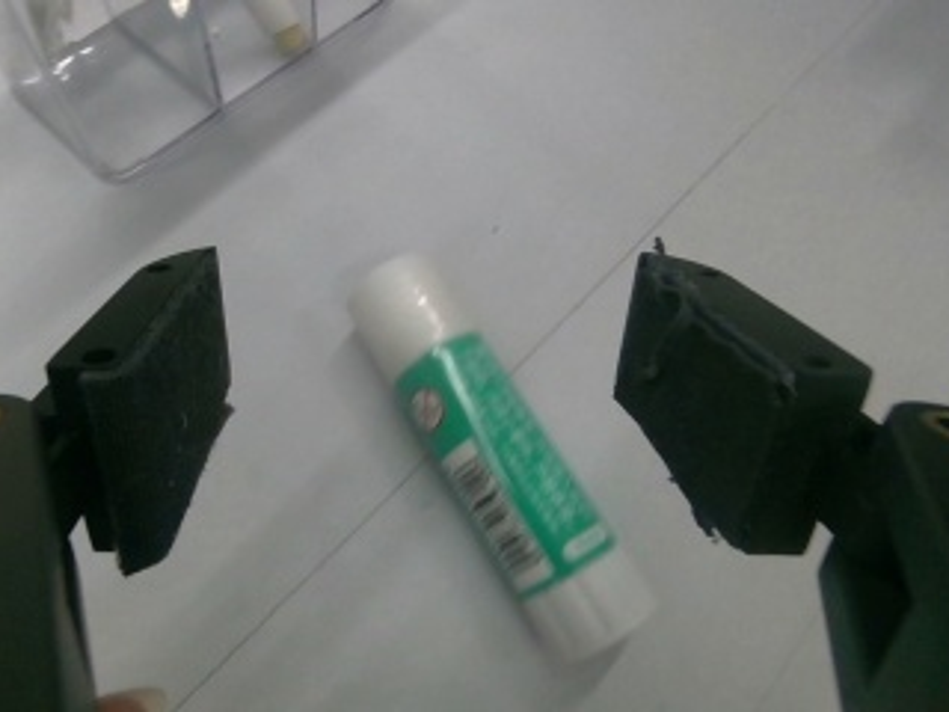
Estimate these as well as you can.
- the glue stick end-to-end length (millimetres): 97
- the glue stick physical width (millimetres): 25
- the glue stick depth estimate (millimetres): 139
